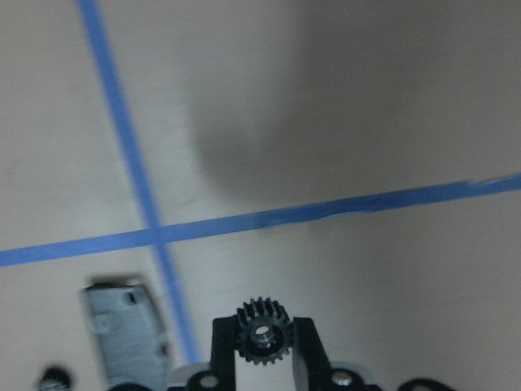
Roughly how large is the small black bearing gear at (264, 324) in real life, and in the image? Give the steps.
Physical size ≈ 2.3 cm
Endpoints: (263, 363), (265, 299)
Size in the image = √((265 - 263)² + (363 - 299)²) = 64 px
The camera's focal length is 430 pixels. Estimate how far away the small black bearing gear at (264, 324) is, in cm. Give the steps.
Distance from the camera = focal length · physical size / size in the image = 430 · 2.3 / 64 = 15.5 cm
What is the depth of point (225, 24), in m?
0.211
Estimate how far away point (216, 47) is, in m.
0.215
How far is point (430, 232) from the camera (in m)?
0.237
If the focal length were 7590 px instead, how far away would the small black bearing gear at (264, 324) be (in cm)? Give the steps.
Distance from the camera = focal length · physical size / size in the image = 7590 · 2.3 / 64 = 272.8 cm
